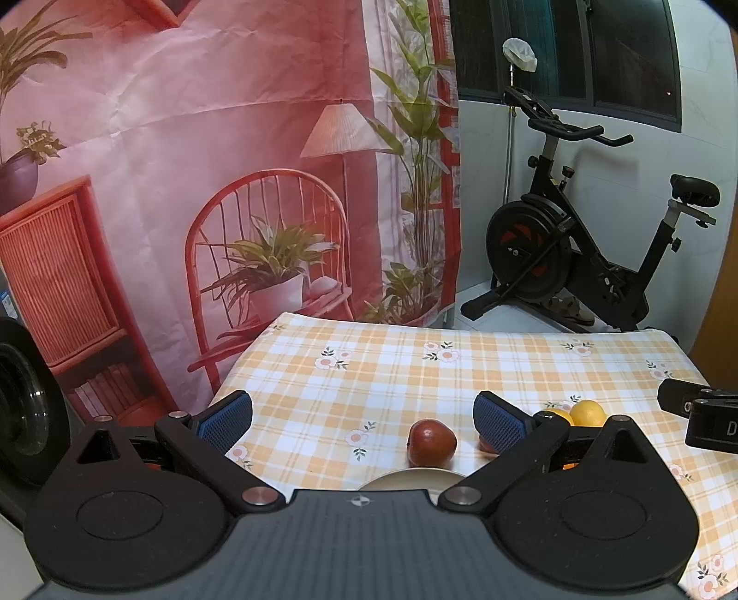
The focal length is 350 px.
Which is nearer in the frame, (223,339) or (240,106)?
(240,106)

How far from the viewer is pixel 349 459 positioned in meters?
0.421

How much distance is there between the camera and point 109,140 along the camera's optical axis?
1.327 feet

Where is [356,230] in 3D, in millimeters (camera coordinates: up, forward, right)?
(210, 864, -13)

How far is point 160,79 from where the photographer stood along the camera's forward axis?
42.0cm

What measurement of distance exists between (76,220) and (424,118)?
89.7 centimetres

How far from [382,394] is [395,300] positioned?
0.568 metres

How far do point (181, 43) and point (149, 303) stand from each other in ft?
1.616

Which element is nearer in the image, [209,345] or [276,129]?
[276,129]

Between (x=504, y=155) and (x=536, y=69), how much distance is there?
572mm

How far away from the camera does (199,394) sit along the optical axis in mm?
700

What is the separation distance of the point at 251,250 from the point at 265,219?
7.2 cm

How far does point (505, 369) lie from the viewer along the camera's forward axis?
0.543 metres

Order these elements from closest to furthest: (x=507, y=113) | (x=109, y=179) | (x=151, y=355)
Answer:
(x=109, y=179)
(x=151, y=355)
(x=507, y=113)

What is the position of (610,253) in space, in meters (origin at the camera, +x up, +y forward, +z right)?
(0.273, 1.259, 1.136)

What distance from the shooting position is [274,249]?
72.0 cm

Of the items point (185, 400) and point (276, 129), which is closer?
point (276, 129)

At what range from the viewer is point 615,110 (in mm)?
1054

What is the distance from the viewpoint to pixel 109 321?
50.7cm

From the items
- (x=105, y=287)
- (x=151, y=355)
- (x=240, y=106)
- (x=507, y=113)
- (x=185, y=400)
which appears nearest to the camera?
(x=105, y=287)

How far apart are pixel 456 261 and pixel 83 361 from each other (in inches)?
45.36

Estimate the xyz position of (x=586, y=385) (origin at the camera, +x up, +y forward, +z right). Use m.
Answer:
(-0.120, 0.478, 0.375)

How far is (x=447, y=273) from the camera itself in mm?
1189
